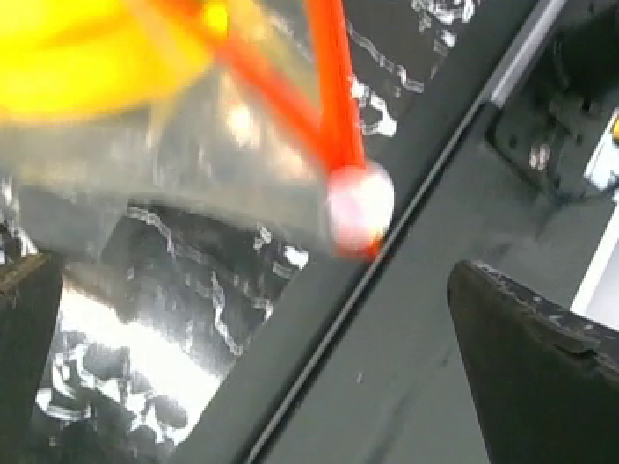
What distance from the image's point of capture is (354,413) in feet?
1.249

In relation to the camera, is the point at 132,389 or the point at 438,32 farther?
the point at 438,32

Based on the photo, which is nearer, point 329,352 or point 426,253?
point 329,352

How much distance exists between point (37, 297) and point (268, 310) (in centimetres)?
24.2

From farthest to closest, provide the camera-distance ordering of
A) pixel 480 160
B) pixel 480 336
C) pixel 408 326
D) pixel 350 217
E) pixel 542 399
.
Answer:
pixel 480 160 > pixel 408 326 > pixel 350 217 > pixel 480 336 > pixel 542 399

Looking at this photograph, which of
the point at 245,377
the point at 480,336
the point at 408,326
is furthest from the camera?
the point at 408,326

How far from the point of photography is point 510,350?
121mm

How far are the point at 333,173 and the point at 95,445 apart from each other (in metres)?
0.220

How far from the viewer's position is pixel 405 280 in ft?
1.345

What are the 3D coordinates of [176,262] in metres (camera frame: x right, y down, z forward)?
(-0.070, 0.016, 0.358)

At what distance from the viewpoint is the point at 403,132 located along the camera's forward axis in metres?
0.434

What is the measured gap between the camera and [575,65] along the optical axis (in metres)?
0.464

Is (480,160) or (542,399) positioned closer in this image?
(542,399)

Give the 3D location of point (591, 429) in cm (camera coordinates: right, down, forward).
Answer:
(3.7, 2.6, 9.4)

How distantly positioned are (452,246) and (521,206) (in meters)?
0.062

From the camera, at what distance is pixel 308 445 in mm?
367

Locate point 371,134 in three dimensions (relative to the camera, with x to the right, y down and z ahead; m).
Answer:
(0.038, -0.060, 0.422)

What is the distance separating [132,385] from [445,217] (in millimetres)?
212

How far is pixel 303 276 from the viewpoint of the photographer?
38.8cm

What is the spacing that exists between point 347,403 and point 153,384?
4.19 inches

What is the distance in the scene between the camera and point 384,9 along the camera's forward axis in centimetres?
44.4

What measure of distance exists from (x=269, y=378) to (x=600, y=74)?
11.34 inches

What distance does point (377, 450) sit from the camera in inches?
15.02
